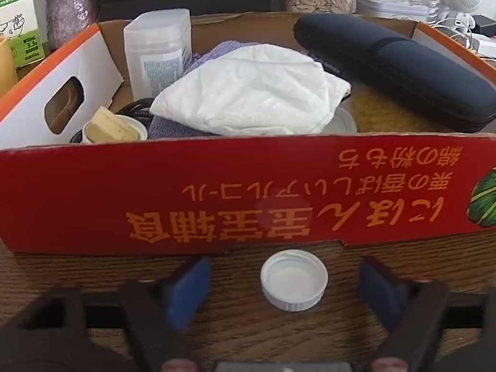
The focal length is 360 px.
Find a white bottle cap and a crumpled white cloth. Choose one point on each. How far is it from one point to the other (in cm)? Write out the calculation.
White bottle cap: at (294, 282), depth ~ 15.6 cm
Crumpled white cloth: at (249, 94), depth ~ 18.5 cm
Gap across the image ~ 9.3 cm
Depth gap = 18.5 - 15.6 = 2.9 cm
Straight-line distance = sqrt(gap across the image**2 + depth gap**2) = sqrt(9.3**2 + 2.9**2) = 9.7 cm
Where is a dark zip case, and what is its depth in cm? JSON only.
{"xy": [393, 70], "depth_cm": 18.5}
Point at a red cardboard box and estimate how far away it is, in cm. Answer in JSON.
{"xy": [240, 200], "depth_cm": 15.1}
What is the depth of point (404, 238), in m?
0.185
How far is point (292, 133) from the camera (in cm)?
16.4
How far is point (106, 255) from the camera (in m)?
0.167
